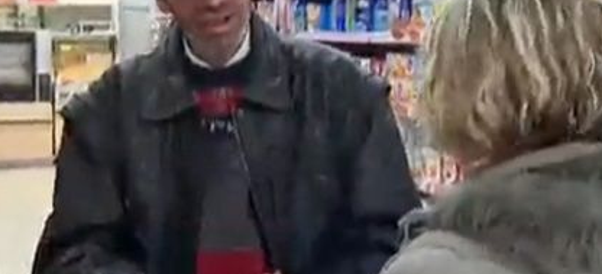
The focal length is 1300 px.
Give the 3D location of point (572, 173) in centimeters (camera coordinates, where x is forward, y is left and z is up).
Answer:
(134, -28, -4)

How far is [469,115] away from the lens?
136 centimetres

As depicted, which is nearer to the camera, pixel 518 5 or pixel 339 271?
pixel 518 5

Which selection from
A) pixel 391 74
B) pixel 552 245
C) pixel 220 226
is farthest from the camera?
pixel 391 74

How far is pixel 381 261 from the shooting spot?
6.86 feet

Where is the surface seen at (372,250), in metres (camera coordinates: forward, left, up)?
(2.10, -0.12, -0.18)

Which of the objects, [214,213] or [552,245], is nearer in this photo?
[552,245]

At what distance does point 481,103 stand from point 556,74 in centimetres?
8

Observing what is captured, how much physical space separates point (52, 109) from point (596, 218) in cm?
1489

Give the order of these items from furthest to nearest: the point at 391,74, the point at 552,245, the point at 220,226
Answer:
the point at 391,74, the point at 220,226, the point at 552,245

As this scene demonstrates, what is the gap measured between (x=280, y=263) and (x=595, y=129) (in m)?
0.84

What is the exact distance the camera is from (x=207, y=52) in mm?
2140

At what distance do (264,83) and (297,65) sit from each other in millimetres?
75

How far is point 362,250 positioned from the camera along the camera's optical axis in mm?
2113

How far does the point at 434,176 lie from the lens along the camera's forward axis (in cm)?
479

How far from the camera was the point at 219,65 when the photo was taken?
84.5 inches

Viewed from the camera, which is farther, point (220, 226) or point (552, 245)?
point (220, 226)

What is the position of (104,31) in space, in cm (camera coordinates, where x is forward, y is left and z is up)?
(1637, 244, 132)

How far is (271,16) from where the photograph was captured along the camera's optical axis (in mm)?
7579

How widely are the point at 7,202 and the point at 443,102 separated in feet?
36.1

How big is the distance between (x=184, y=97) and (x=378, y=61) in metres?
3.50

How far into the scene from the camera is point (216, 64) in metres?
2.15

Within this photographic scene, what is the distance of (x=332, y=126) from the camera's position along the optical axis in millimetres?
2139
